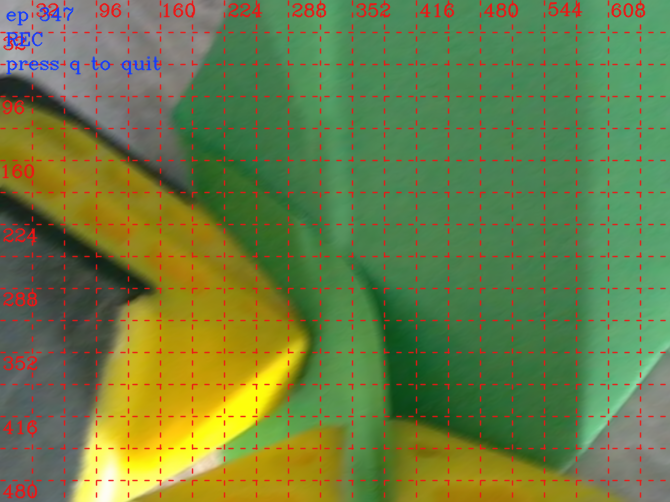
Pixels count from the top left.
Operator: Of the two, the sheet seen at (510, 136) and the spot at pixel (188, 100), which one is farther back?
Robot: spot at pixel (188, 100)
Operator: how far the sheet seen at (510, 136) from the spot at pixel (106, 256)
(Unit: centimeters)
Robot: 5.6
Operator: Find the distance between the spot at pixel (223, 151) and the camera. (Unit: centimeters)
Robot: 11.8
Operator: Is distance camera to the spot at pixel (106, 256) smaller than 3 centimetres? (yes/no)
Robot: no
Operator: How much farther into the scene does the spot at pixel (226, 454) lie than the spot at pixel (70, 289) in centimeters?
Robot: 4.9
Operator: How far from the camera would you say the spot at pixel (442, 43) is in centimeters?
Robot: 8.6
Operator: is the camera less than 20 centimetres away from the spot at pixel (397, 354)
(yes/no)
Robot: yes
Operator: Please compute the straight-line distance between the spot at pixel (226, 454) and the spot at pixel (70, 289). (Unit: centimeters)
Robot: 6.2
